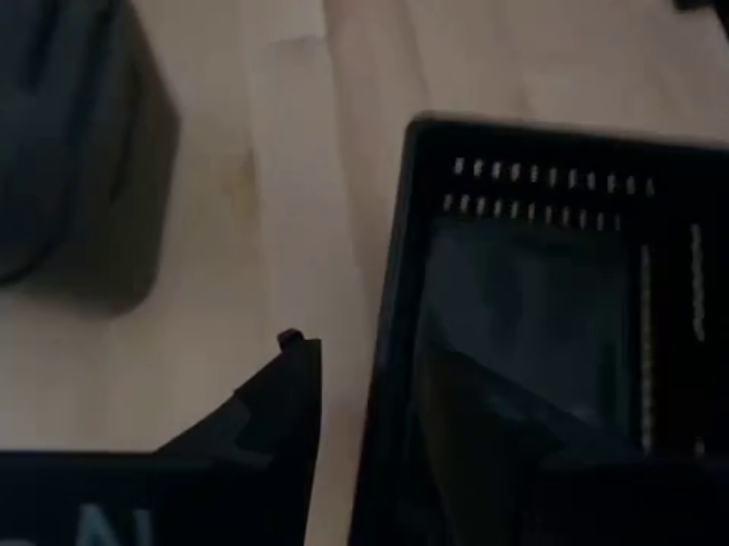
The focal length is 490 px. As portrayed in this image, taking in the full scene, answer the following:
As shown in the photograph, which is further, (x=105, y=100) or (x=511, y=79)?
(x=511, y=79)

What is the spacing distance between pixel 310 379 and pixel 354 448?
0.127 meters

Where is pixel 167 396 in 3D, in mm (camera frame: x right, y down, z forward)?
(-84, 53, 204)

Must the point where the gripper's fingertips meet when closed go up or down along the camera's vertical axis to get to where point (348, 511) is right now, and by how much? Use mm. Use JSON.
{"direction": "down", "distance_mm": 73}

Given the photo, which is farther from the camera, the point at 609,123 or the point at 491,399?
the point at 609,123

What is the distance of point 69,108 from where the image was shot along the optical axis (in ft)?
0.490

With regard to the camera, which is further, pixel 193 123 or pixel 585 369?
pixel 193 123

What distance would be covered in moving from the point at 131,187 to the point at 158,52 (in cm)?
10.3

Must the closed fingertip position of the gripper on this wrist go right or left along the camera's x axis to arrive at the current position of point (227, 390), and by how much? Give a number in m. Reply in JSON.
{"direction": "left", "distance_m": 0.061}

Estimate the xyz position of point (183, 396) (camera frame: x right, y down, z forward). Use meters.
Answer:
(-0.077, 0.053, 0.204)

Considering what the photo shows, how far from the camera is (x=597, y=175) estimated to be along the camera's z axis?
0.177m

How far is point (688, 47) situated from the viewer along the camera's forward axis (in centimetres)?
25.1

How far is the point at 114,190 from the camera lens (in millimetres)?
184

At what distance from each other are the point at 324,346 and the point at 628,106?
18.2 cm

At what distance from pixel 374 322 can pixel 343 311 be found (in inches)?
0.55

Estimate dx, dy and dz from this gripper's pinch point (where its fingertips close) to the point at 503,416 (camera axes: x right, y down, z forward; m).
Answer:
(0.017, 0.000, -0.039)

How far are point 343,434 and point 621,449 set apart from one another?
149 mm

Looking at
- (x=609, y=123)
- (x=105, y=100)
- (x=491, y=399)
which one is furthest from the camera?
(x=609, y=123)

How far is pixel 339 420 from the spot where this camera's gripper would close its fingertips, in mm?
101

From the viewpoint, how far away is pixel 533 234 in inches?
8.26

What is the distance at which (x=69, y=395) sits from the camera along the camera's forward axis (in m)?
0.204

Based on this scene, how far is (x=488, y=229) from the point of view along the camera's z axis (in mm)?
210

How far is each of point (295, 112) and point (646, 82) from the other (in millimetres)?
170

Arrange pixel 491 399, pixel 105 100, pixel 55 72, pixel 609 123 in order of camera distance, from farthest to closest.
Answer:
pixel 609 123
pixel 105 100
pixel 55 72
pixel 491 399

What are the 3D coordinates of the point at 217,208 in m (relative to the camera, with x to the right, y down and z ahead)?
(-0.070, -0.031, 0.230)

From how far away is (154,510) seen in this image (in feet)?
0.106

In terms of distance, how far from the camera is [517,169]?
17.7cm
